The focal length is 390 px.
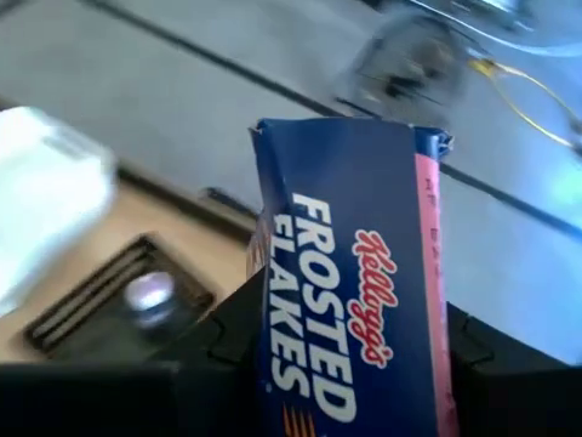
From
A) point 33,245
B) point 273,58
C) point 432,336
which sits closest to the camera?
point 432,336

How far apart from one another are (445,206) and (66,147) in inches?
66.16

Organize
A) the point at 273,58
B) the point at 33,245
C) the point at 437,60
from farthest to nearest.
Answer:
the point at 273,58 > the point at 437,60 > the point at 33,245

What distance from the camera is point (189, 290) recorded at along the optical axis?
0.43m

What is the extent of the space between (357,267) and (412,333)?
0.01 metres

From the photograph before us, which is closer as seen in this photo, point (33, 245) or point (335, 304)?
point (335, 304)

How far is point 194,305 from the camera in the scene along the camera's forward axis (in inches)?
16.80

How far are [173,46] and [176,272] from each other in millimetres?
1760

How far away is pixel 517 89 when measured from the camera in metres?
2.48

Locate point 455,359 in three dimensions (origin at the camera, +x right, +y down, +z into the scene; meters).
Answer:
(0.026, 0.022, 0.062)

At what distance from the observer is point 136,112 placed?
1.63m

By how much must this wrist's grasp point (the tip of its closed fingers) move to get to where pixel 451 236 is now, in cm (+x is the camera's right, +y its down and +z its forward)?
(69.9, 5.9, 162.8)

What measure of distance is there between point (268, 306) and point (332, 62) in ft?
7.39

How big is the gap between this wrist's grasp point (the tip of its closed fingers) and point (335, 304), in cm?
4.6

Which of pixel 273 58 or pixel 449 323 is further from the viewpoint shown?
pixel 273 58

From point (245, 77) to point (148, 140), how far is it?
24.01 inches

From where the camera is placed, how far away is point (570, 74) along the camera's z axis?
2.74 meters

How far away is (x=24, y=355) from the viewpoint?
1.286 feet

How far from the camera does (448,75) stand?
1.49 m

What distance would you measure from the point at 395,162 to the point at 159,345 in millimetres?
418

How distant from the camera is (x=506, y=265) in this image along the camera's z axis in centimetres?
174.2

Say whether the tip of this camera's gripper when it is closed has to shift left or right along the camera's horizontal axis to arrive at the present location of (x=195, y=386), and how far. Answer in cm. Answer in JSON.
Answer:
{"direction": "left", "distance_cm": 2.1}

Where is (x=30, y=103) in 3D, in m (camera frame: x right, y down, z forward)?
(-1.014, -0.447, 1.527)

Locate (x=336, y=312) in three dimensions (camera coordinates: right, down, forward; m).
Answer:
(0.007, 0.015, 0.063)

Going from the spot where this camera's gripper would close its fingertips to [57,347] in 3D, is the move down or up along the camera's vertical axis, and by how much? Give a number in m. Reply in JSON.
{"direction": "down", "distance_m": 0.113}

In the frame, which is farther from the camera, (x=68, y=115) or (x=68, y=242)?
(x=68, y=115)

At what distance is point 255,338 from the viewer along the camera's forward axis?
0.07 metres
